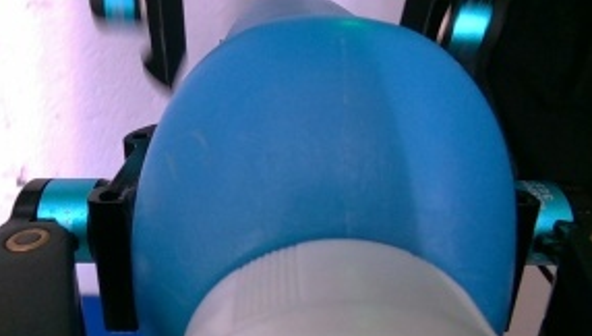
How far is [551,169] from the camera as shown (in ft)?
1.091

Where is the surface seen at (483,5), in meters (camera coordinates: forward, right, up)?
(0.129, 0.052, 0.046)

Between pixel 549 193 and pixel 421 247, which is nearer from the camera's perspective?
pixel 421 247

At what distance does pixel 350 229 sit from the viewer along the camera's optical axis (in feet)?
0.213

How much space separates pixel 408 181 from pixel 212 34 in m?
0.226

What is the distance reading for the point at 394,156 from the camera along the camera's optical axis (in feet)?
0.223

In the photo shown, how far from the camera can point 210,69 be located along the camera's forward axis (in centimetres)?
7.2

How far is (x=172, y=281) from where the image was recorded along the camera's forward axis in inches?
2.65

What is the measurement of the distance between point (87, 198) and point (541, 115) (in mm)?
328

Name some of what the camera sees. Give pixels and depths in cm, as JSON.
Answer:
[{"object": "pale cap", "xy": [342, 334], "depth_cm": 4.7}]

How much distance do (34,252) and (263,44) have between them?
0.049 metres

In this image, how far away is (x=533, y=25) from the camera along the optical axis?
31.6 cm

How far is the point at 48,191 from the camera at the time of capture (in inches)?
3.25

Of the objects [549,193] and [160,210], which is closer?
[160,210]

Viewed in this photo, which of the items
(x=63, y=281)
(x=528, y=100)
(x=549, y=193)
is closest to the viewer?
(x=63, y=281)

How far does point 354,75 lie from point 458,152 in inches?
0.77

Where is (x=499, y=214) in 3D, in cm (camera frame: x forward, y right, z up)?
(7.3, 3.1, -0.7)

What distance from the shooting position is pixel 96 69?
0.265 m
